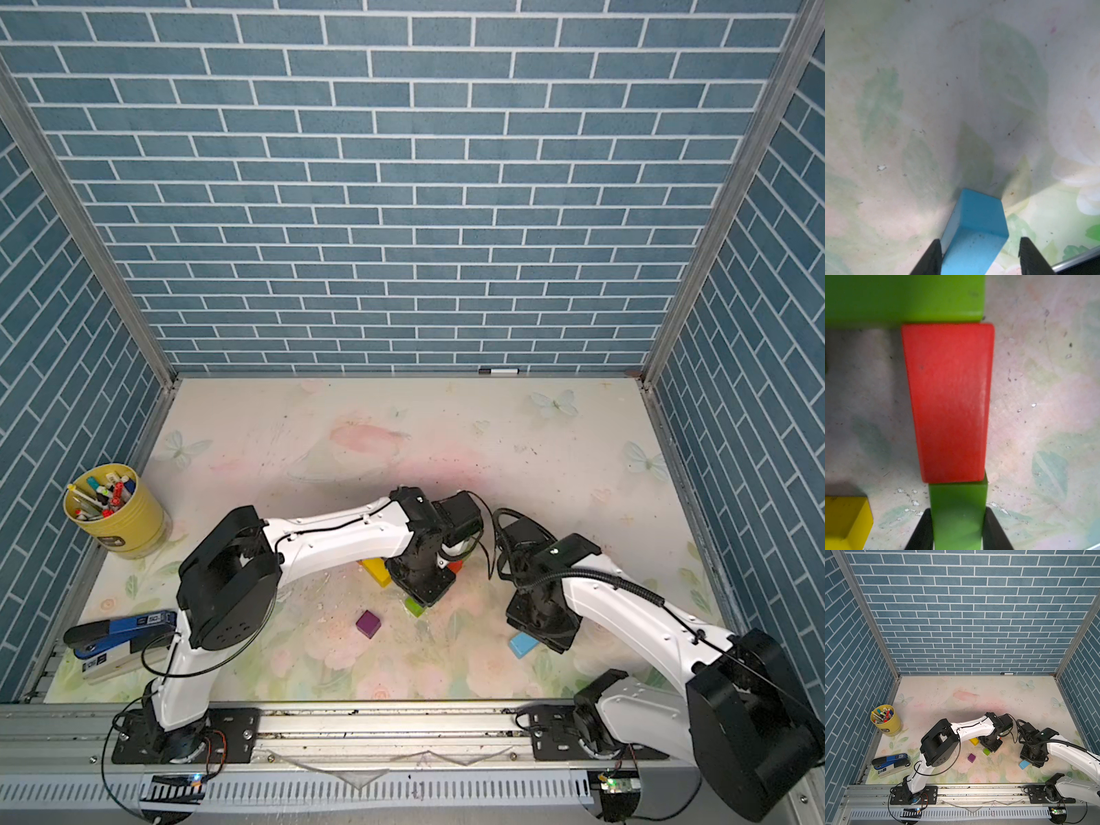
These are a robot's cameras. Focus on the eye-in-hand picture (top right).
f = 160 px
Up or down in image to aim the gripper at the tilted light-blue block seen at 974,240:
up
